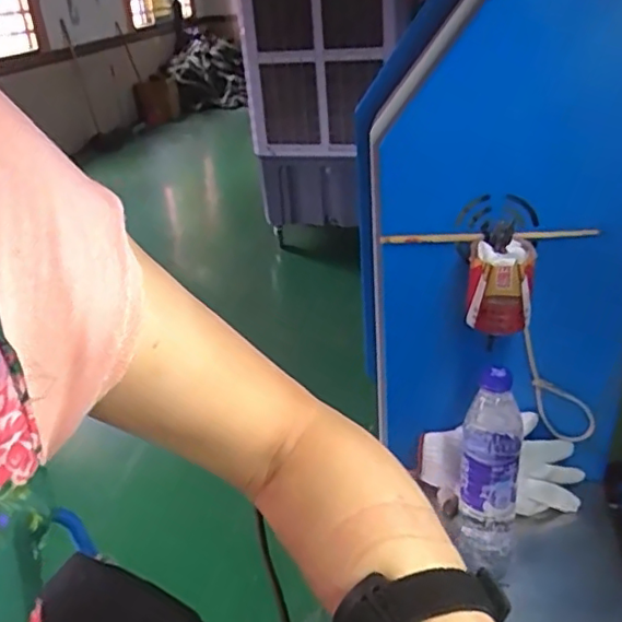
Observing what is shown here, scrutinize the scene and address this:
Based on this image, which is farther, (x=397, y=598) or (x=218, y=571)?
(x=218, y=571)

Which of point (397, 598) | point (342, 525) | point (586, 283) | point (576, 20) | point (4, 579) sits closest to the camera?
point (4, 579)

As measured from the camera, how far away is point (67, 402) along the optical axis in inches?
9.95

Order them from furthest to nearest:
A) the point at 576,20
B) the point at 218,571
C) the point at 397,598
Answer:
the point at 218,571 > the point at 576,20 > the point at 397,598

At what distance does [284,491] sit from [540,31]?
0.63m

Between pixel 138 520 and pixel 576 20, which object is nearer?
pixel 576 20

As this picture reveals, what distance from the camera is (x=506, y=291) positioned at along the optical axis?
0.63m

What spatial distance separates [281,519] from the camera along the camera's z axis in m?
0.34

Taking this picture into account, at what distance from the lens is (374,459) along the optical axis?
33.3cm

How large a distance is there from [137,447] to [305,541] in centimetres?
125.5

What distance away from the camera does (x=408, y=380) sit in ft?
2.68

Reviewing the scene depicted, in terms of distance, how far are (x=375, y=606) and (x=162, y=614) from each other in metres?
0.69

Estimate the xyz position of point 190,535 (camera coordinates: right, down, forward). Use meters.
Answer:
(-0.272, 0.508, 1.459)

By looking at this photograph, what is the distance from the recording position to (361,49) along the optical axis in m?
2.76

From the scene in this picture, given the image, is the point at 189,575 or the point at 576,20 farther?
the point at 189,575

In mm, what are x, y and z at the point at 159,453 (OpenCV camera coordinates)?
(-351, 329, 1485)

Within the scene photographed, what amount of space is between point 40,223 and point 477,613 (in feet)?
0.76

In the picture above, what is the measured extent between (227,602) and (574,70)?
1.24 m

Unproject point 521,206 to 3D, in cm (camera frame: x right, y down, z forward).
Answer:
(22.3, -11.1, 66.6)

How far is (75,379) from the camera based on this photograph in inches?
9.85

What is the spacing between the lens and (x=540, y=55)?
0.75 metres

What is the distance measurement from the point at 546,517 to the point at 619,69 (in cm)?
53.0

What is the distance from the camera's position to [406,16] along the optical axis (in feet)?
8.01
